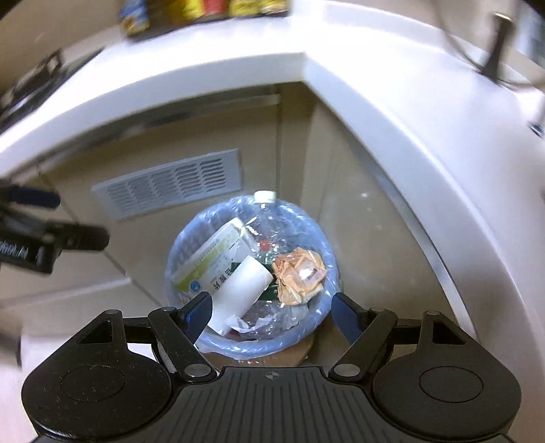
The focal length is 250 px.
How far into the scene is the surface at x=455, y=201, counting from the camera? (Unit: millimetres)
About 108 mm.
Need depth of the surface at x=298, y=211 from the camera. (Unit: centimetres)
About 37.5 cm.
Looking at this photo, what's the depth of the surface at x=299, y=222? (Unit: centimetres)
About 37.0 cm.
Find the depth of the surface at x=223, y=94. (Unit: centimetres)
About 24.7 cm.
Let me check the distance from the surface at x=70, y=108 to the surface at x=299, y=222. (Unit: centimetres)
About 33.4 cm.
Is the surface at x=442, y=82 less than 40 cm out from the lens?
Yes.
